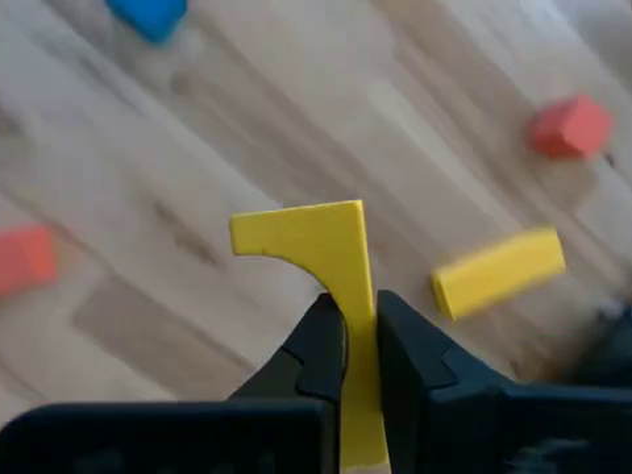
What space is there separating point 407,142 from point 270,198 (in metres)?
0.097

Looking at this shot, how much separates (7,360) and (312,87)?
0.781 feet

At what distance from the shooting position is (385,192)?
0.280m

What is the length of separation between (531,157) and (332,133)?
14.5cm

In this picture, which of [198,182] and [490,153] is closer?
[198,182]

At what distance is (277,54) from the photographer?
10.07 inches

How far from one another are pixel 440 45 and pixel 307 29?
88 millimetres

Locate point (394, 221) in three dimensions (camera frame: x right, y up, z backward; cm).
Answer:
(5.2, 1.0, -28.4)

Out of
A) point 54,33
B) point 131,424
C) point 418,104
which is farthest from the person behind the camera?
point 418,104

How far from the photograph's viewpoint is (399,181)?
0.282 m

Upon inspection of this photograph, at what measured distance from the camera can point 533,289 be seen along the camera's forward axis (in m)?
0.313

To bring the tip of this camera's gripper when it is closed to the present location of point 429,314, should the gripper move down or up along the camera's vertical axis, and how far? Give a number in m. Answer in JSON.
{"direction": "down", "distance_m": 0.034}

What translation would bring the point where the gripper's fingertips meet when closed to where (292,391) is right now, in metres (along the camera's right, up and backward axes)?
(-0.013, -0.003, 0.049)

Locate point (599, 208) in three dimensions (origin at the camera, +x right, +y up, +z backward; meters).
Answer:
(0.212, 0.021, -0.319)

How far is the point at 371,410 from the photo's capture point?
91 mm

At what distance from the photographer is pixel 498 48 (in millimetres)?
288

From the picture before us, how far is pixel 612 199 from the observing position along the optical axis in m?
0.320

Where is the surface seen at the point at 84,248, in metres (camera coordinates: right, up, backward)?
(-0.132, -0.006, -0.242)

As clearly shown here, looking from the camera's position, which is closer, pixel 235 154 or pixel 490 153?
pixel 235 154

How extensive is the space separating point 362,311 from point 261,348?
0.193m

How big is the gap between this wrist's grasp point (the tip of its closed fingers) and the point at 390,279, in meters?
0.183

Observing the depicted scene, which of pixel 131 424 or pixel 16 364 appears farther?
pixel 16 364

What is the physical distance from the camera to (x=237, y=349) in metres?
0.268

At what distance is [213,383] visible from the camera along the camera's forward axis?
0.876ft

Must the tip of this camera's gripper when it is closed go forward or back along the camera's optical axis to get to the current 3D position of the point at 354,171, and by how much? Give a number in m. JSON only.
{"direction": "forward", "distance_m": 0.165}

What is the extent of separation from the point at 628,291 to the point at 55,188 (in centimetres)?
40.6

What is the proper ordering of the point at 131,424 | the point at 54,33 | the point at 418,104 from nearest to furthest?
1. the point at 131,424
2. the point at 54,33
3. the point at 418,104
